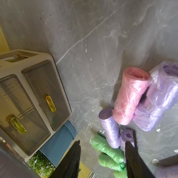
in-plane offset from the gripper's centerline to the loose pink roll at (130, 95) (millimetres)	right: 43, up: 15
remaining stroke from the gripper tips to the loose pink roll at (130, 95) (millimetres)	65
